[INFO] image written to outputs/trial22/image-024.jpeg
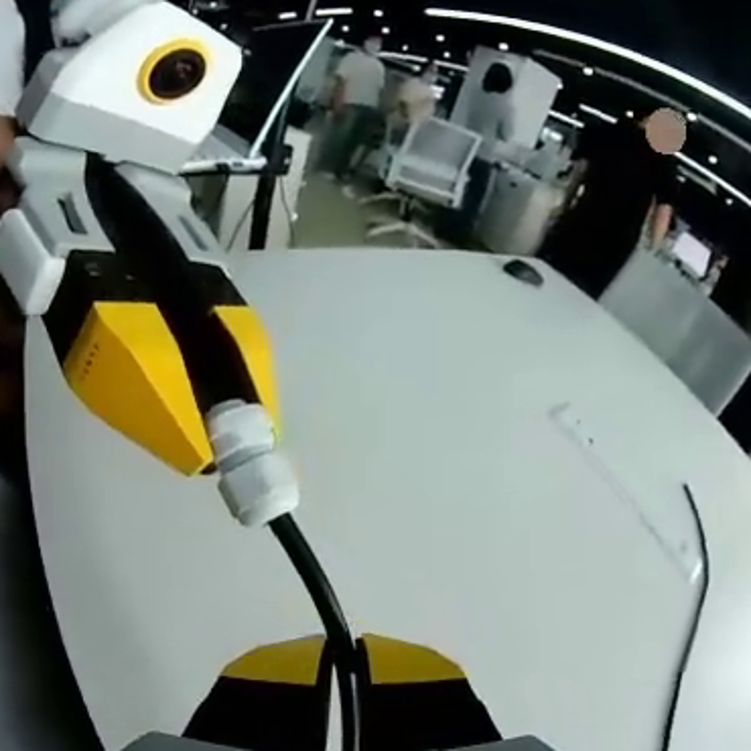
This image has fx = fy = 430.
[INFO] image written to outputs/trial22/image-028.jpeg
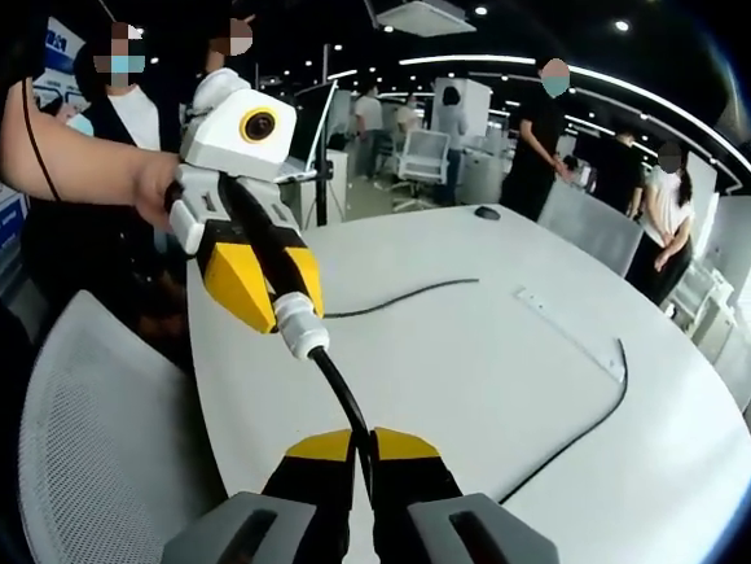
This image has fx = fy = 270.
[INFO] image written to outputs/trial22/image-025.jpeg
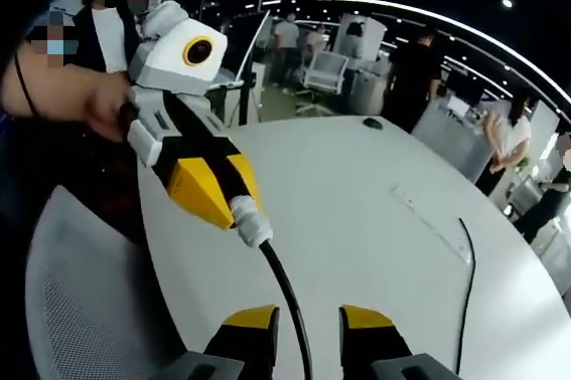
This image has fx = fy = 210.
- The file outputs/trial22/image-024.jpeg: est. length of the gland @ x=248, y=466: 3.1 cm
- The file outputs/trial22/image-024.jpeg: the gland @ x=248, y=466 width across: 1.7 cm
